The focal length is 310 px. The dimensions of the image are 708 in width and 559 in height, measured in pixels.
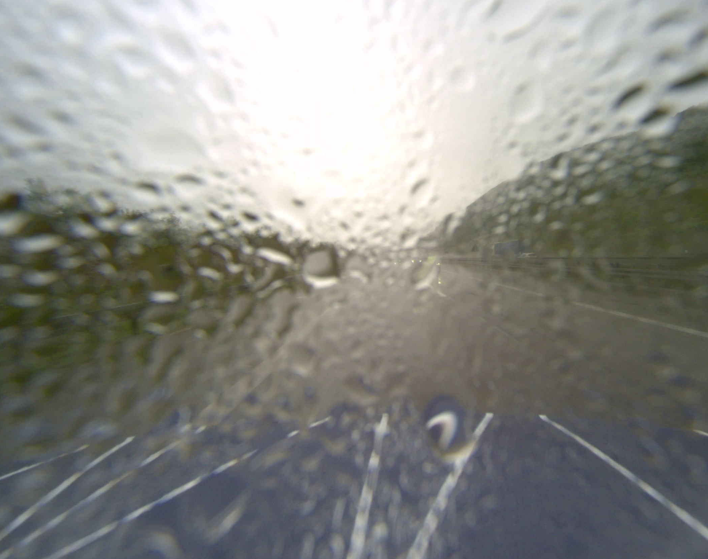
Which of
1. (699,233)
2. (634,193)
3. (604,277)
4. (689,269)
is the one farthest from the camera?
(634,193)

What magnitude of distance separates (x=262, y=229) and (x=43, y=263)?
63.3 feet

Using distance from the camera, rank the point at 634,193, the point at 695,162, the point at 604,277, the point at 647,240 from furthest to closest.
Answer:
1. the point at 634,193
2. the point at 695,162
3. the point at 647,240
4. the point at 604,277

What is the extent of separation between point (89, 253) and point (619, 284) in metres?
22.9

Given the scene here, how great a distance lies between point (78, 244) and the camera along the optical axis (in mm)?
13867

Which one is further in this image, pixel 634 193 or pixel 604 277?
pixel 634 193

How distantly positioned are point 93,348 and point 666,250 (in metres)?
51.2

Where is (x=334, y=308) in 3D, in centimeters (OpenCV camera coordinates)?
(-59, 94, 1067)

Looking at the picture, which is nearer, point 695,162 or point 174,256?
point 174,256

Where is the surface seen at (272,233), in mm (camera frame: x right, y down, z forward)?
(-8738, -5188, 34762)

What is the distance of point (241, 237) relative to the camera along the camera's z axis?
27650 millimetres

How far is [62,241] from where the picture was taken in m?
13.4

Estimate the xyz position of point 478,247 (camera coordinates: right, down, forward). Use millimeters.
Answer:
(16656, -4273, 38601)

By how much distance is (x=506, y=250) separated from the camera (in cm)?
5781

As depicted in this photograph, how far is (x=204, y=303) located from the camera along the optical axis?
30.9 ft

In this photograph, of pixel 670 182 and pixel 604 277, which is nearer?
pixel 604 277

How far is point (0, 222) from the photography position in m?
12.0

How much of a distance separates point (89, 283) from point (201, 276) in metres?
5.89

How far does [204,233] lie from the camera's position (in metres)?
23.9

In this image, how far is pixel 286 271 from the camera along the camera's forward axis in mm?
28244

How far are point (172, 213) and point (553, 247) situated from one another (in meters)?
68.4

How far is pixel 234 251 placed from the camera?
83.8ft

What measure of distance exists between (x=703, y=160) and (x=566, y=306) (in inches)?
3197
